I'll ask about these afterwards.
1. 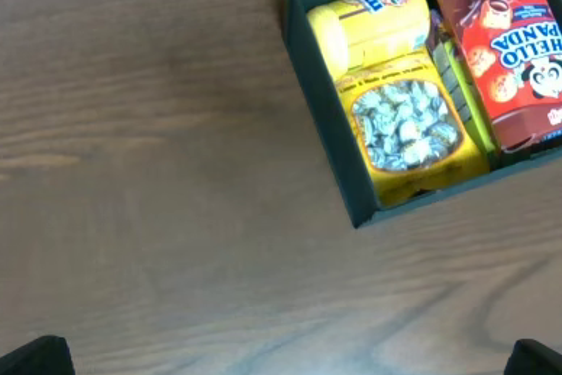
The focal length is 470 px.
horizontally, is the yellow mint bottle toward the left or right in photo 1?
right
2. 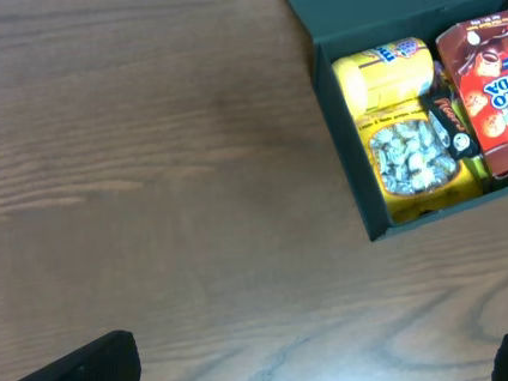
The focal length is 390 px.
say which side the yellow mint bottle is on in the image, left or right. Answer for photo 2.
right
